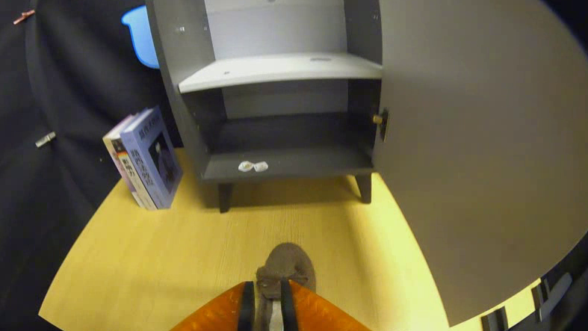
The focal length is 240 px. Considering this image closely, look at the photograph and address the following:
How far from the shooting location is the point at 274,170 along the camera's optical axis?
0.458 m

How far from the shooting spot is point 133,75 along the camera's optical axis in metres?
0.652

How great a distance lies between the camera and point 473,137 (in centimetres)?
18.0

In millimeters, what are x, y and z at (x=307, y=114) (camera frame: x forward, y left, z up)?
(683, -40, 166)

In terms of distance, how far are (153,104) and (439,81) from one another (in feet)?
2.740

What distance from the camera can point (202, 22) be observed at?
448mm

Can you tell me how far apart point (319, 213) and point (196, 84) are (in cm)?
37.6

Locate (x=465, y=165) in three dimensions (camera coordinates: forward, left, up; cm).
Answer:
(19.8, -16.9, 0.4)

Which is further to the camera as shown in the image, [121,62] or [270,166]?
[121,62]

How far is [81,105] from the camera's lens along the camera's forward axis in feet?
2.110

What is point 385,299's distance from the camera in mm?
333

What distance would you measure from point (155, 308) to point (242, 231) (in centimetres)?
25.6

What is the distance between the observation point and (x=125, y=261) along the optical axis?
1.293 ft

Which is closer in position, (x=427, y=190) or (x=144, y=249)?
(x=427, y=190)

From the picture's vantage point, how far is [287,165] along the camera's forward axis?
472mm

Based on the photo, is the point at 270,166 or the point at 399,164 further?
the point at 270,166

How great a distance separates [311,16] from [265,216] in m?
0.566
